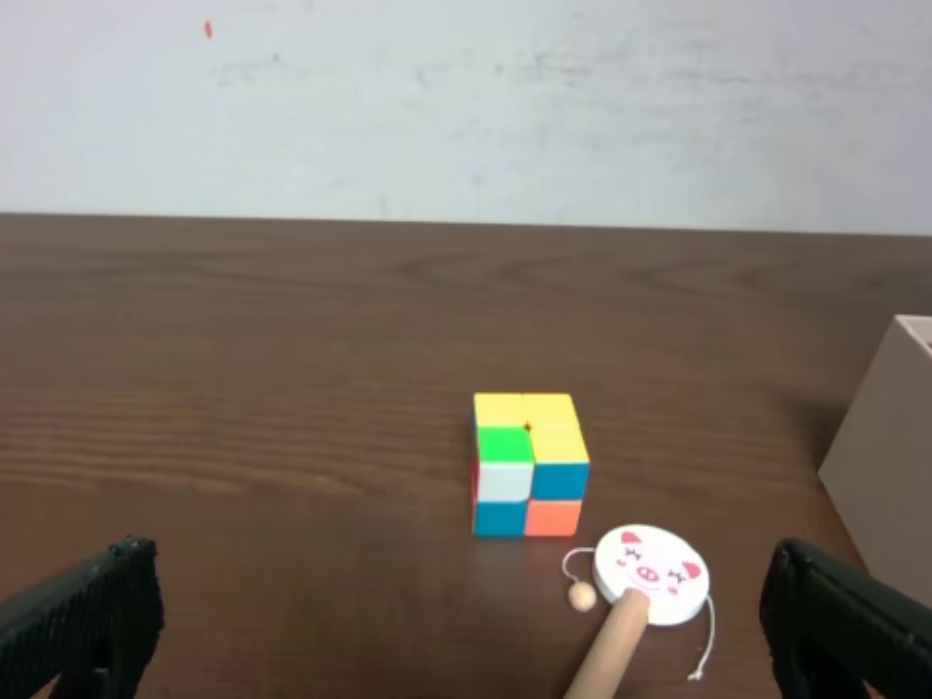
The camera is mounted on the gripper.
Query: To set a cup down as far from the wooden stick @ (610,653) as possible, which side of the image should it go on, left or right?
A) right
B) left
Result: B)
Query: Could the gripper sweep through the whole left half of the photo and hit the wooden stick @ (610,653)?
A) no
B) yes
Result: A)
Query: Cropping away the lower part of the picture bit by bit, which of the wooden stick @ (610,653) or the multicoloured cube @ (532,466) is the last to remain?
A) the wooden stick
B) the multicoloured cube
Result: B)
